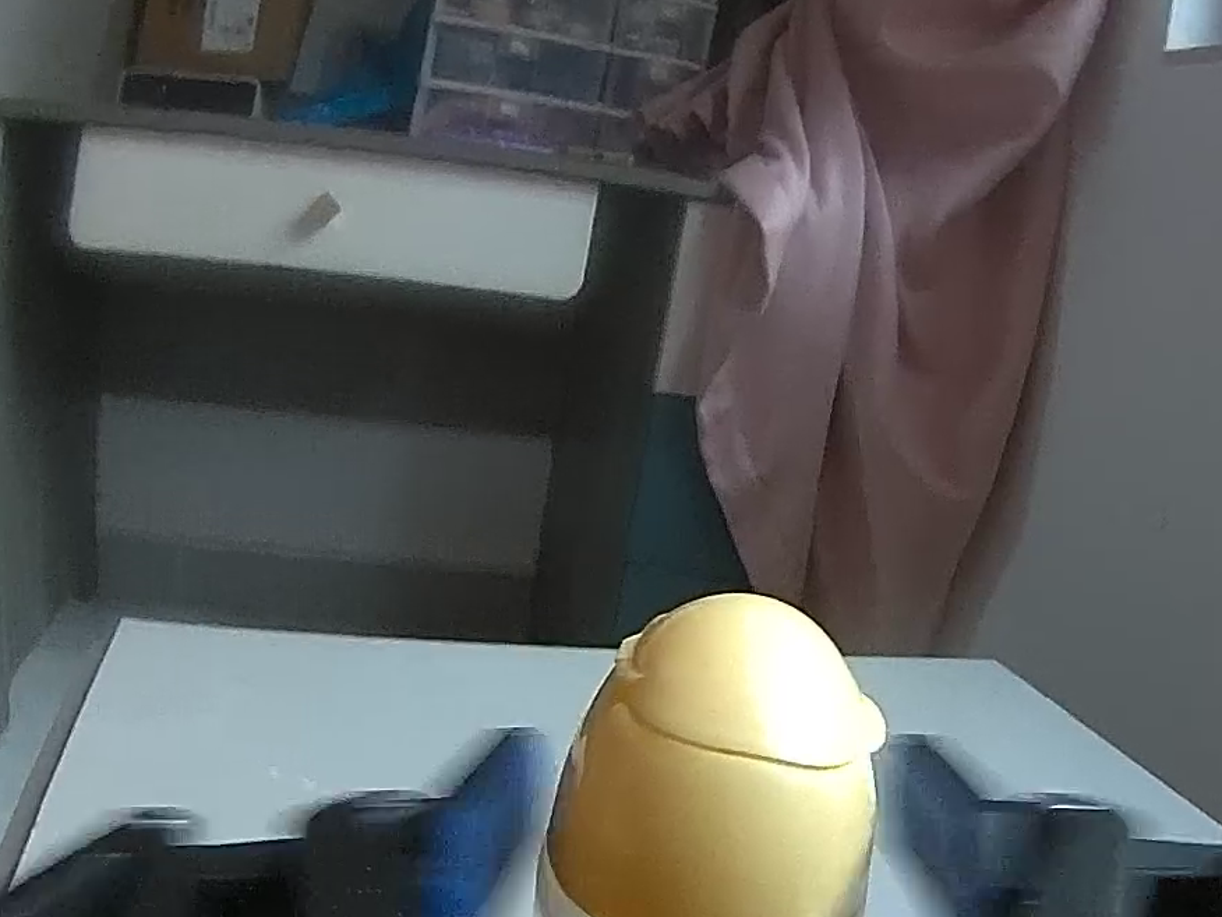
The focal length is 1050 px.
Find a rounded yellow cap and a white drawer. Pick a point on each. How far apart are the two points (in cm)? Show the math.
Rounded yellow cap: at (714, 800), depth ≈ 9.9 cm
White drawer: at (148, 194), depth ≈ 91.6 cm
Offset across the image ≈ 68.2 cm
Depth offset = 91.6 − 9.9 = 81.7 cm
Distance = √(offset across the image² + depth offset²) = √(68.2² + 81.7²) = 106.4 cm
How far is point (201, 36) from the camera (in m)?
1.234
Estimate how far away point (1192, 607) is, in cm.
90.5
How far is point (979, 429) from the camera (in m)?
1.157
